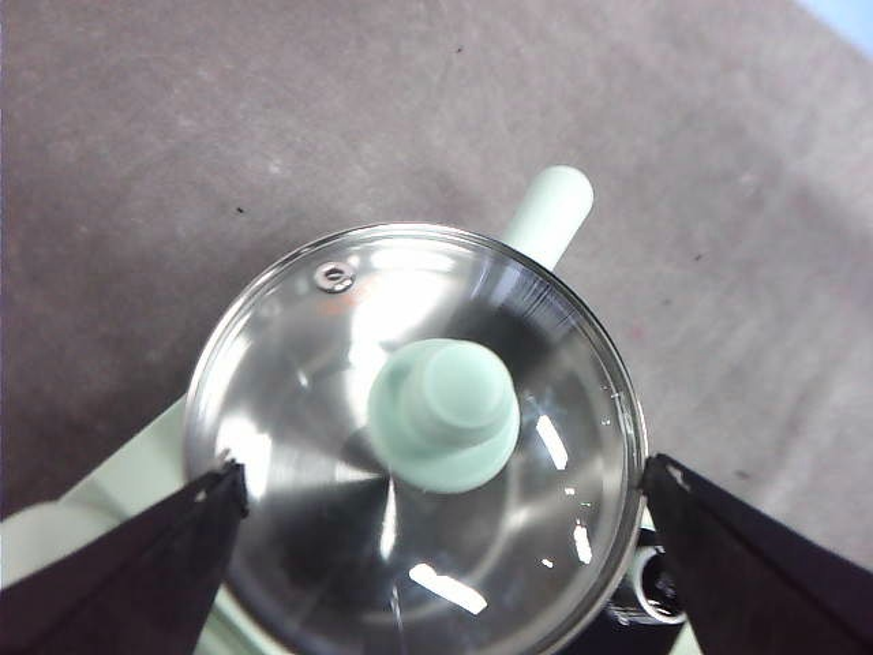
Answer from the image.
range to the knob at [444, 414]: 17.1 cm.
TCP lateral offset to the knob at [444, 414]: Left 0.2 cm.
